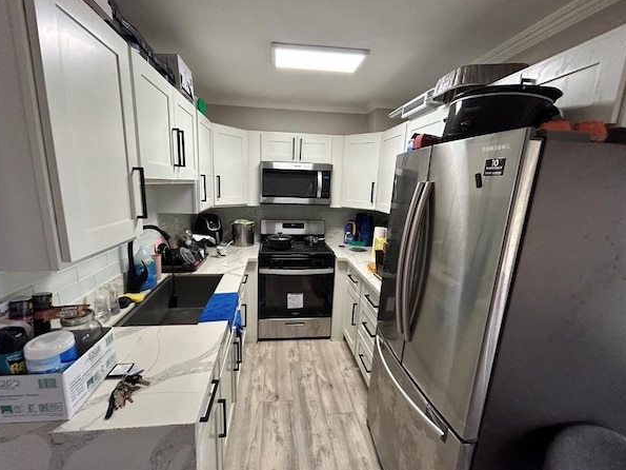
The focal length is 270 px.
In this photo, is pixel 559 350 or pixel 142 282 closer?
pixel 559 350

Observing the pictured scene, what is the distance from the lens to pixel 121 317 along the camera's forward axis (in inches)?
52.1

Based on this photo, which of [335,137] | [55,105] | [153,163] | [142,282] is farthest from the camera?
[335,137]

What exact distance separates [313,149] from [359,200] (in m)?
0.72

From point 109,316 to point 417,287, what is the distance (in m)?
1.45

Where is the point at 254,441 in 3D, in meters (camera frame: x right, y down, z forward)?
(-0.37, 1.29, 1.69)

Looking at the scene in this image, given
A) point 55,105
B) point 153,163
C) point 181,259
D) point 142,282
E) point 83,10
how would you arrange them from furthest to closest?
point 181,259
point 142,282
point 153,163
point 83,10
point 55,105

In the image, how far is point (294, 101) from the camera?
9.70 feet

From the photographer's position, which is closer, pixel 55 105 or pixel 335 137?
pixel 55 105

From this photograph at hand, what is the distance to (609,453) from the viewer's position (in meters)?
0.83

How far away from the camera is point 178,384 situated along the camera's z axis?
35.2 inches

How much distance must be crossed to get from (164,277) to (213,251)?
0.85 m

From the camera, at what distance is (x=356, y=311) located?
2.40 metres

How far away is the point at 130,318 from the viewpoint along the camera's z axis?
4.56ft

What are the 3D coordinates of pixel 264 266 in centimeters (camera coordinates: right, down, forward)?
(-47, 30, 262)

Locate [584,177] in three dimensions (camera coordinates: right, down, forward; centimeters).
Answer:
(75, -16, 78)

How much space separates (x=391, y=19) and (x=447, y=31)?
35 cm

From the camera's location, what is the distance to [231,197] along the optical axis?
2747 millimetres

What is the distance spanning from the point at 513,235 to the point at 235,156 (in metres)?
2.47

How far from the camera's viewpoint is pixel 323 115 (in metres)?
3.13

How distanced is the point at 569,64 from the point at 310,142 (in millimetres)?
2083

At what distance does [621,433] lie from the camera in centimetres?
96

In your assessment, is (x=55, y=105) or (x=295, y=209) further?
(x=295, y=209)
